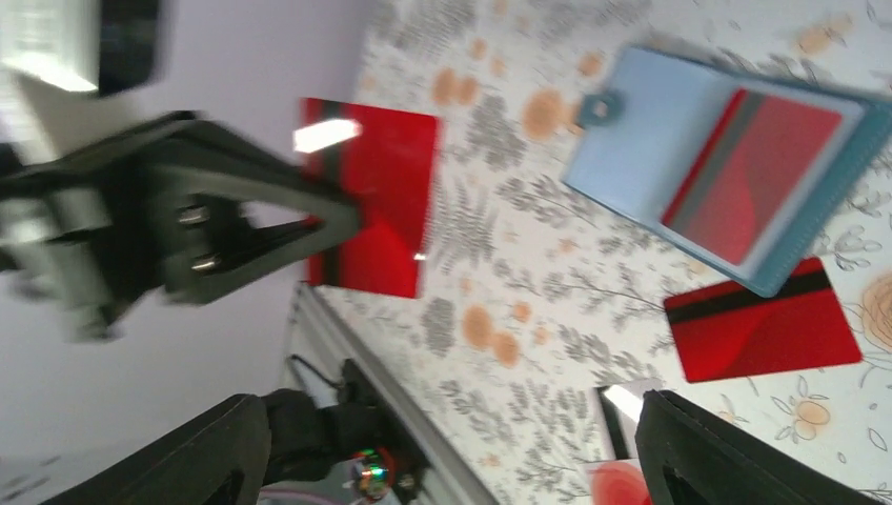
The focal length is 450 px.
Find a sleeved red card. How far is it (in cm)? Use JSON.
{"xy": [772, 134], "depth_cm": 23.5}
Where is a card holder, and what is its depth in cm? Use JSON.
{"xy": [723, 155], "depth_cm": 25.4}
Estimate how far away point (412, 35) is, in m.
0.526
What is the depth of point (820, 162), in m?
0.219
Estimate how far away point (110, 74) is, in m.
0.154
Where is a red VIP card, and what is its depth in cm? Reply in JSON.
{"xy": [745, 334], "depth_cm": 25.2}
